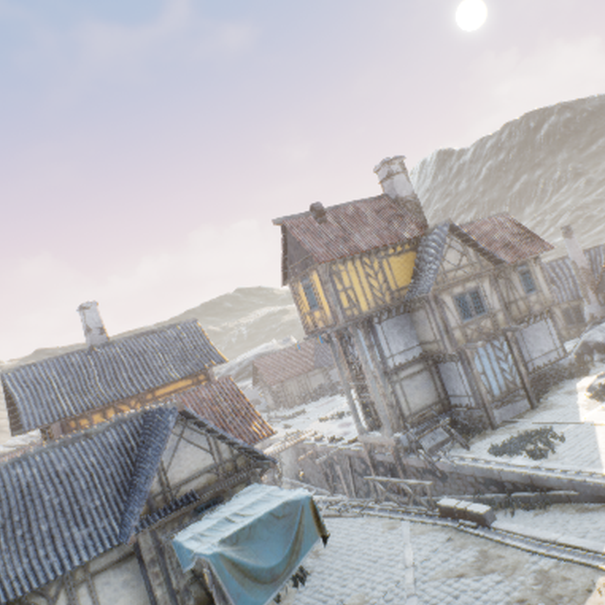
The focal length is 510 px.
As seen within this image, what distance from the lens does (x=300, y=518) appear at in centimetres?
1349

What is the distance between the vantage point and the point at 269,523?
13.3 meters

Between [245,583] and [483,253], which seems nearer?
[245,583]

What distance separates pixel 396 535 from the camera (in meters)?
16.6

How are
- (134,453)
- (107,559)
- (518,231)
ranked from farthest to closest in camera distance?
(518,231), (134,453), (107,559)

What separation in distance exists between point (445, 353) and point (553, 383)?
25.7 feet

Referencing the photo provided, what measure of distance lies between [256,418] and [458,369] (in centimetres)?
994

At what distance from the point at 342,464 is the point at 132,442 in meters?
15.6

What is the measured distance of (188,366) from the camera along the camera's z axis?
27702mm

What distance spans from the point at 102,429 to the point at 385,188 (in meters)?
19.6

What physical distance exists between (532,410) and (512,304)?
5.72 m

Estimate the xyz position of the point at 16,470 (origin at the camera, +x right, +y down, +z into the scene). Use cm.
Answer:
(-836, 492, 1546)

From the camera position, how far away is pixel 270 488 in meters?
15.4

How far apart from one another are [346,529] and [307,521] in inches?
224

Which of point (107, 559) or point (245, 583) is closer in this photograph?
point (245, 583)

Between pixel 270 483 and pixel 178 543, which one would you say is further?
pixel 270 483

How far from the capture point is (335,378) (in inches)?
2109

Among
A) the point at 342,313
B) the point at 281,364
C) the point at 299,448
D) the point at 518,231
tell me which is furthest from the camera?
the point at 281,364

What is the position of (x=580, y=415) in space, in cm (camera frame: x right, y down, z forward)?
(1187, 479, 2141)

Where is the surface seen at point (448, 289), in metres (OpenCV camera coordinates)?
(7.11, -0.62, 24.32)

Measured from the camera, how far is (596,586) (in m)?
11.0

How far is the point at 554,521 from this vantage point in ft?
51.1

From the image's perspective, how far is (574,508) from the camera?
15801 millimetres
